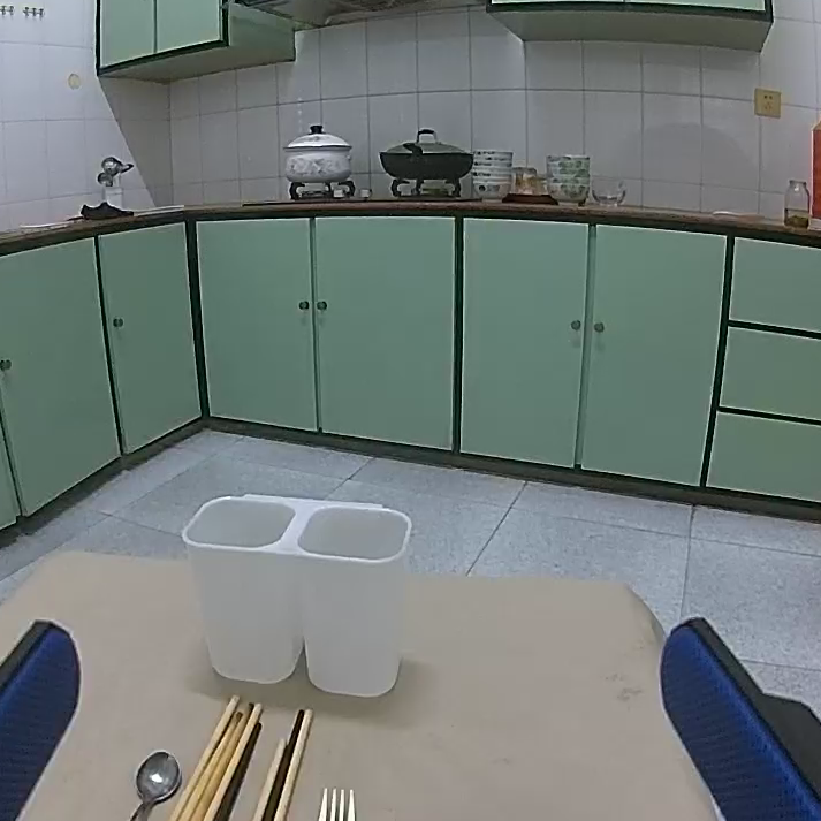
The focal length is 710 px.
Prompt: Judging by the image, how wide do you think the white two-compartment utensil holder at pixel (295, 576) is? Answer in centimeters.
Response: 14.3 centimeters

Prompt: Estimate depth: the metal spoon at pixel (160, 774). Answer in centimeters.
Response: 40.3 centimeters

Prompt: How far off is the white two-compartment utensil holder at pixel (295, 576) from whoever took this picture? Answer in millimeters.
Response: 452 millimeters

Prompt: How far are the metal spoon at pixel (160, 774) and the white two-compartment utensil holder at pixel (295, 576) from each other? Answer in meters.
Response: 0.161 meters

